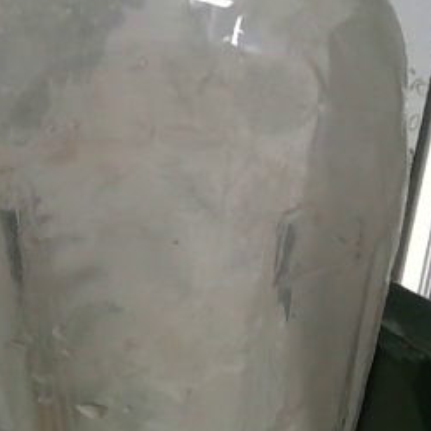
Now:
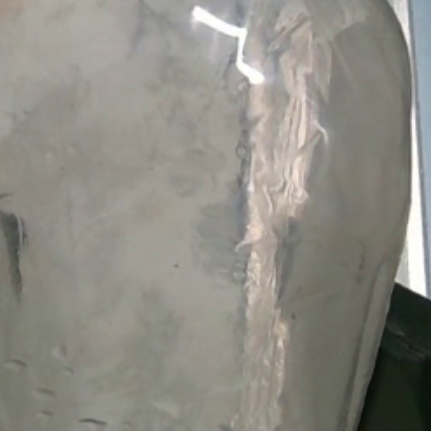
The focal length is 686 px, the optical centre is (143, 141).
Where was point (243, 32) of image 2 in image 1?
moved
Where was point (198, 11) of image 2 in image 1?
moved
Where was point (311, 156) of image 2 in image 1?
moved
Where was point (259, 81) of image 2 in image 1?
moved
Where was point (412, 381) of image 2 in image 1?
on the gripper
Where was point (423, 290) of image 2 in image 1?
out of view
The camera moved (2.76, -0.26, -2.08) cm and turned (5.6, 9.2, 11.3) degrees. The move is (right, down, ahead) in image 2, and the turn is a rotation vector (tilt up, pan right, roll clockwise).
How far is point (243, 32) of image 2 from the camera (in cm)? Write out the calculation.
Match in image 1: it moved, so can't triangulate
Depth ≈ 6.0 cm
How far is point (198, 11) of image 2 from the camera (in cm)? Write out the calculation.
Match in image 1: it moved, so can't triangulate
Depth ≈ 5.9 cm
